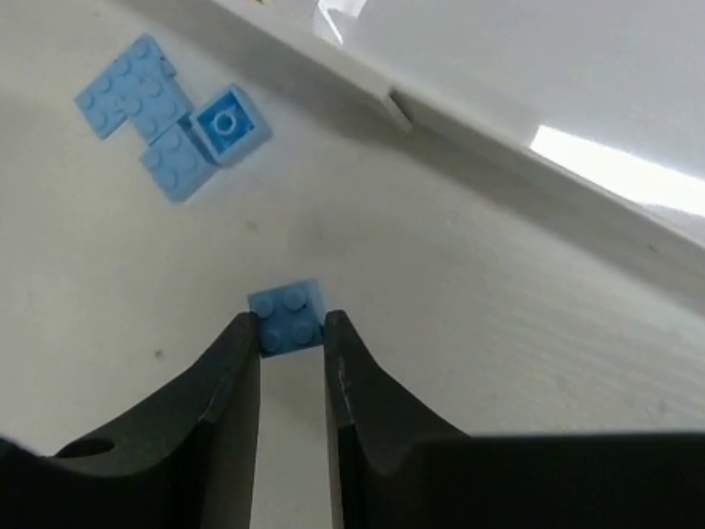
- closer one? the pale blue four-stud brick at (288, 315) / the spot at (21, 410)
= pale blue four-stud brick at (288, 315)
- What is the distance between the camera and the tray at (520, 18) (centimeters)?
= 16.0
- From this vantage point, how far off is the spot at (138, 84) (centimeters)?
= 18.1
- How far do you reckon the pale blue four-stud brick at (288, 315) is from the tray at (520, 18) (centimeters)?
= 9.5
